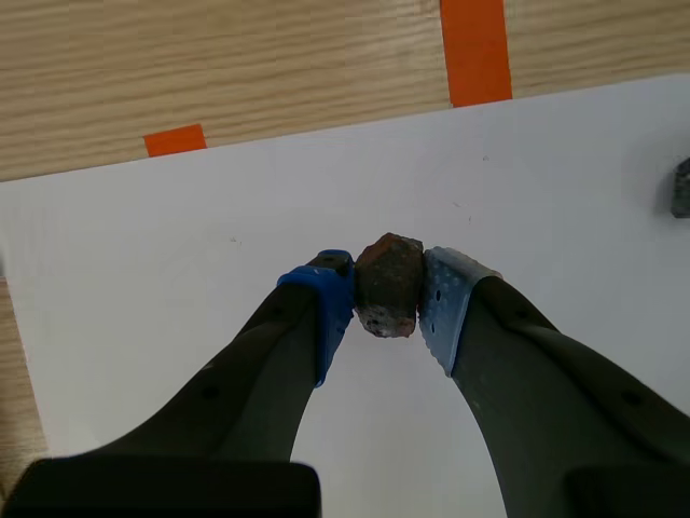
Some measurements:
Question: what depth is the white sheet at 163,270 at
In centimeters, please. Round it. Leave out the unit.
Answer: 14

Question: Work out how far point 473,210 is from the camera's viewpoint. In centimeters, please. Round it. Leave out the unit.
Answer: 14

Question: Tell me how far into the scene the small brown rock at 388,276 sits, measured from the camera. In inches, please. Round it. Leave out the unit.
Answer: 5

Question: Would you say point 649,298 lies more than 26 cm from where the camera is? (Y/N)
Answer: N

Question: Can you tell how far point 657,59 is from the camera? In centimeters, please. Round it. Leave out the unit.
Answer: 13

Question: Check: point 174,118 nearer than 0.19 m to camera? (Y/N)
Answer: Y

